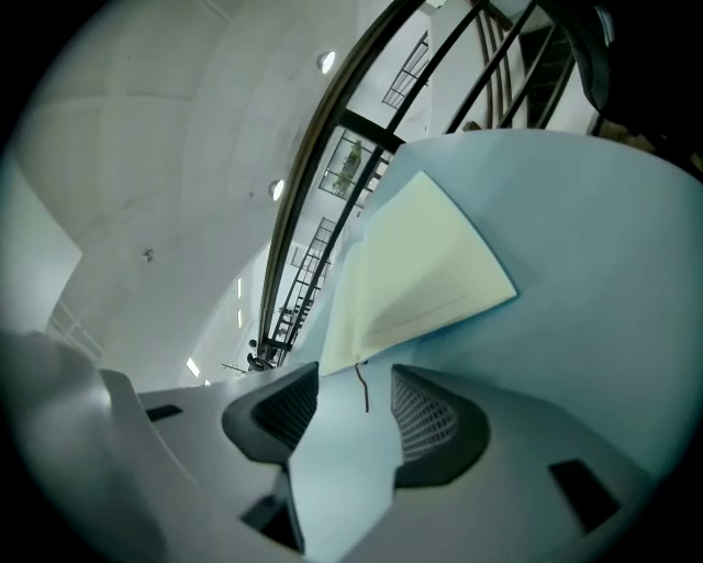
Range to the point at x=236, y=206? Reply in plain English.
It's roughly 3.65 m from the lens.
Estimate the camera's range to the point at x=395, y=168. Reply in plain English.
It's about 0.31 m away.
Give me the range from the camera to the point at x=383, y=132. Reply in plain English.
Around 0.42 m.
How do the point at x=216, y=196 and the point at x=236, y=187 compare, which is closer to the camera? Reply in plain English.
Closer: the point at x=216, y=196
Give the depth of the point at x=218, y=196 relative to the camera. Reply in plain English.
About 2.90 m from the camera.
how far away is the point at x=218, y=196 from the point at x=216, y=196
Reply in plain English.
Somewhere around 0.04 m.
I'd like the distance from the camera to the point at x=235, y=162. Reply in plain English.
About 2.83 m from the camera.
